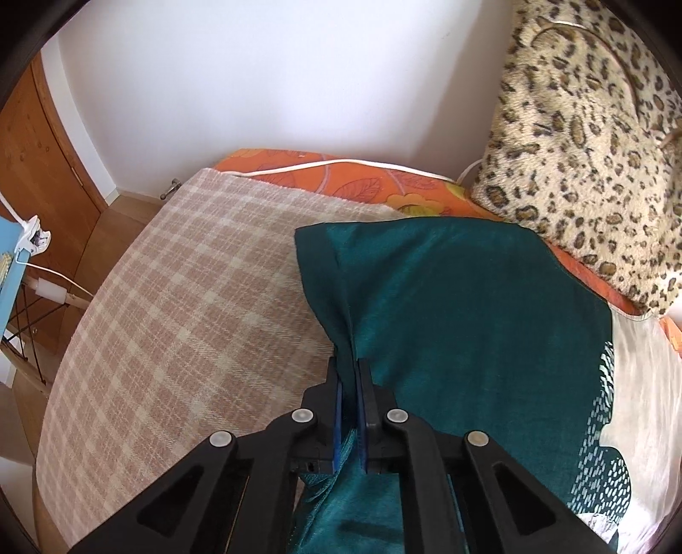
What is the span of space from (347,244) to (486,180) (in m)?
0.167

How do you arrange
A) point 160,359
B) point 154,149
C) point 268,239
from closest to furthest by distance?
point 160,359 → point 268,239 → point 154,149

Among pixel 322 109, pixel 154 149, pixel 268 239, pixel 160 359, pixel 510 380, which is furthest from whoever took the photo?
pixel 154 149

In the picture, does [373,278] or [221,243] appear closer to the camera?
[373,278]

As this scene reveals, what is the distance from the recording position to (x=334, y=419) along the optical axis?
7.7 cm

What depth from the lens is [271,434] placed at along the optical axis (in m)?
0.068

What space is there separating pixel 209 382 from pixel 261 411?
0.046 meters

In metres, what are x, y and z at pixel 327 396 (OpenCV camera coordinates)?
(-0.006, 0.037, 0.091)

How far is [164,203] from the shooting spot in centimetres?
81.3

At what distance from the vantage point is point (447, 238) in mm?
211

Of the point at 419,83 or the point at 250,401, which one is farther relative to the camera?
the point at 419,83

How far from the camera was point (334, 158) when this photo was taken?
0.299m

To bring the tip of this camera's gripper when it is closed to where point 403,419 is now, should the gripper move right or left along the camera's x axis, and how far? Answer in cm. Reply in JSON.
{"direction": "right", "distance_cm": 1.7}

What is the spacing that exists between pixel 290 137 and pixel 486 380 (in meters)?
0.459

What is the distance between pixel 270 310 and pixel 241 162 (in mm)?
255

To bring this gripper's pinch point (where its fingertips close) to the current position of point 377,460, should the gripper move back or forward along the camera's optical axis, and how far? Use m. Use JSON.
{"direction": "back", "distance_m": 0.065}

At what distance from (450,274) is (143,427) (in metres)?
0.275

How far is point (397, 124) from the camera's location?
1.011 feet

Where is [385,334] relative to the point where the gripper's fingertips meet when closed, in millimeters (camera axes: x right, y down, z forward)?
(27, -11, 43)

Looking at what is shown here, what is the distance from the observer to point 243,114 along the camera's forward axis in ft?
1.264

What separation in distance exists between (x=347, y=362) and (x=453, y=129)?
0.331 metres

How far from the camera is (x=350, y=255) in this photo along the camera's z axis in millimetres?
201

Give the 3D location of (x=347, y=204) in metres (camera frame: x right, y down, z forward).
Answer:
(0.003, -0.090, 0.246)

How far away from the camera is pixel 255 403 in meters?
0.157

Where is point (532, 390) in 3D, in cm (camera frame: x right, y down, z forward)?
(13.4, 6.7, 14.2)

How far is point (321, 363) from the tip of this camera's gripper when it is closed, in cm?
4.5

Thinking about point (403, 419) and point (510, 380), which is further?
point (510, 380)
